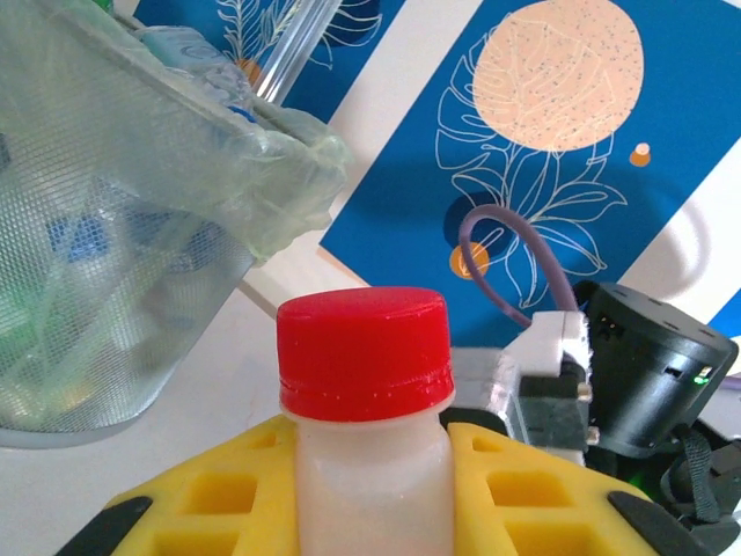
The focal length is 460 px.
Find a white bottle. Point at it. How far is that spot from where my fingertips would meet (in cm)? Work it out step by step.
Where the fingertips would meet: at (378, 446), depth ~ 9.4 cm
White bottle: at (364, 353), depth ~ 6.7 cm
Forward = object depth - fingertip depth = 6.7 - 9.4 = -2.7 cm
Right of the fingertips ~ -0.3 cm
Down from the fingertips ~ -2.4 cm
Distance = sqrt(forward**2 + right**2 + down**2) = sqrt((-2.7)**2 + (-0.3)**2 + (-2.4)**2) = 3.6 cm
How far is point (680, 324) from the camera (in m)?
0.20
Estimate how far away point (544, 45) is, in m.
0.66
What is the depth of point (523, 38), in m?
0.67
